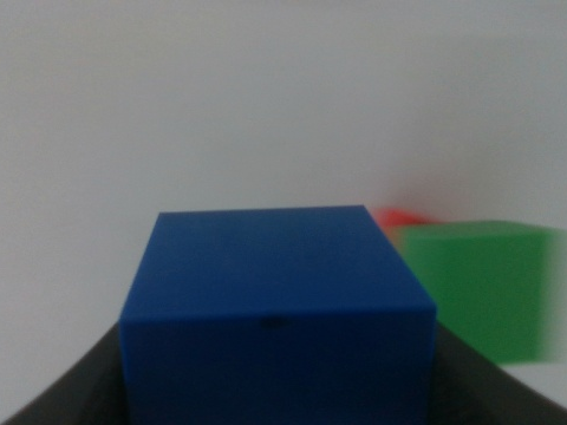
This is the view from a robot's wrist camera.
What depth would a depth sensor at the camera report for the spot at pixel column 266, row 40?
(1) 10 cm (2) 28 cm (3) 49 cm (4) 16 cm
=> (2)
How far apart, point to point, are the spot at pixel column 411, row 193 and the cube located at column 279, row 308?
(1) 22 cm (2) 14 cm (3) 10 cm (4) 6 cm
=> (1)
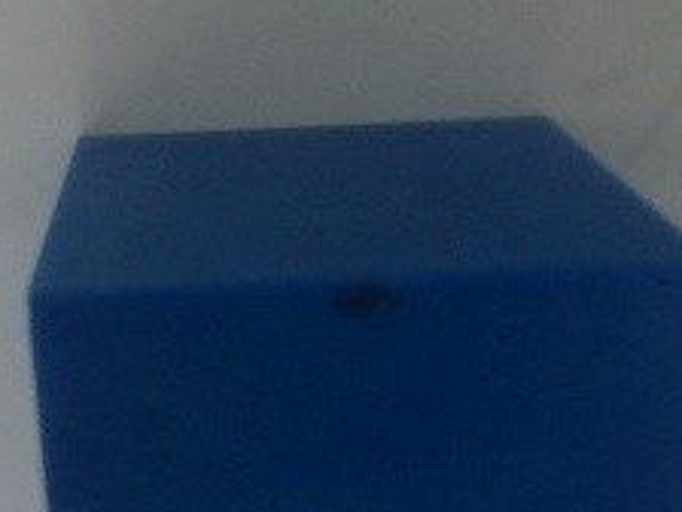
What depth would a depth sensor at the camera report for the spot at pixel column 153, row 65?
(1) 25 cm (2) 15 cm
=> (2)
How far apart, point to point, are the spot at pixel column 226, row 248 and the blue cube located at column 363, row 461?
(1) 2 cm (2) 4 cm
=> (1)
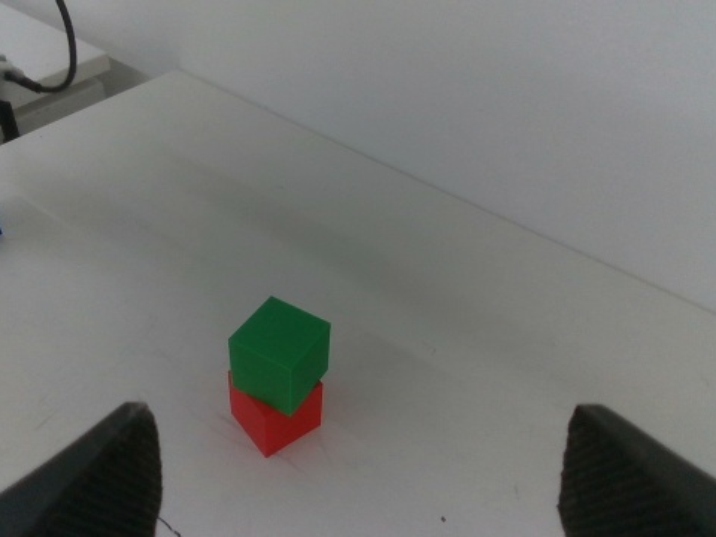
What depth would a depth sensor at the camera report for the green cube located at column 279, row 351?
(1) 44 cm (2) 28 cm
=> (1)
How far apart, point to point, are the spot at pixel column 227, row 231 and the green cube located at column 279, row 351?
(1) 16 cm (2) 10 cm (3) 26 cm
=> (3)
